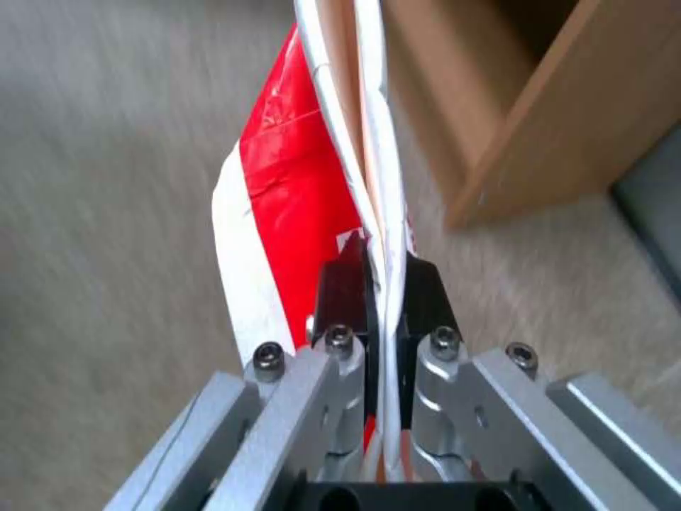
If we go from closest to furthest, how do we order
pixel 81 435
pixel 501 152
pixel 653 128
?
pixel 81 435
pixel 501 152
pixel 653 128

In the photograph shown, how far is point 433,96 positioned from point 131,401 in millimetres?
393

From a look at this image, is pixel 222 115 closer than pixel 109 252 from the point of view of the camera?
No

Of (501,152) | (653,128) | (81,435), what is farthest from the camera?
(653,128)

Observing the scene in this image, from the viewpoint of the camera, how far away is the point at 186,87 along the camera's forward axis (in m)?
0.428

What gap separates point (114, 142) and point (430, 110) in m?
0.359

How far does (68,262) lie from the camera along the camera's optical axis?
317mm

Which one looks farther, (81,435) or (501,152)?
(501,152)

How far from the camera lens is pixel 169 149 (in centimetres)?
38.8

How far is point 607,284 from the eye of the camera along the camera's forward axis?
460 millimetres

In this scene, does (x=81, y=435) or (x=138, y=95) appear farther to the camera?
(x=138, y=95)

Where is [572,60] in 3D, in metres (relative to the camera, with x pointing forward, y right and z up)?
(0.261, 0.174, 0.110)

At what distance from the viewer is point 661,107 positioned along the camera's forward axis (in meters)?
0.361

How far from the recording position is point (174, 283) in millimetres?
332

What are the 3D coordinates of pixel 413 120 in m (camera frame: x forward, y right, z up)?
(0.432, 0.088, 0.125)

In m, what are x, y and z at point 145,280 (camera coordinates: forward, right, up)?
(0.325, -0.185, -0.019)

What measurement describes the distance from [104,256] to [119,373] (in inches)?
3.54

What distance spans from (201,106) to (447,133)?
0.296 m

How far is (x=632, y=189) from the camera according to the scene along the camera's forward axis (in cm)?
45.6

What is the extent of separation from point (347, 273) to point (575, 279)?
17.80 inches

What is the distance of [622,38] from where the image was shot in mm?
261

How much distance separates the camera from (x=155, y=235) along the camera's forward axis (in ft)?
1.133

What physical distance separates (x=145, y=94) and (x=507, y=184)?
1.386 feet
